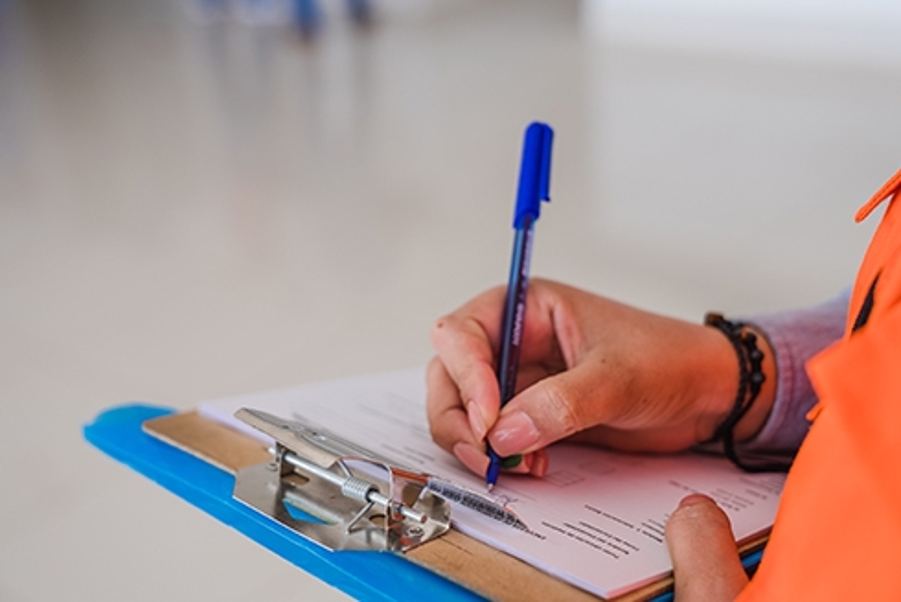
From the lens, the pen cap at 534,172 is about 26.2 inches away.
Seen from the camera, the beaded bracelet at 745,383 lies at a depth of 27.3 inches.
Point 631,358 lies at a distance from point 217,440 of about 6.5 inches.
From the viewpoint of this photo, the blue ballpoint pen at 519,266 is 26.5 inches away.
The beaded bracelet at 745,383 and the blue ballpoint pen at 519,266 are 4.3 inches apart.
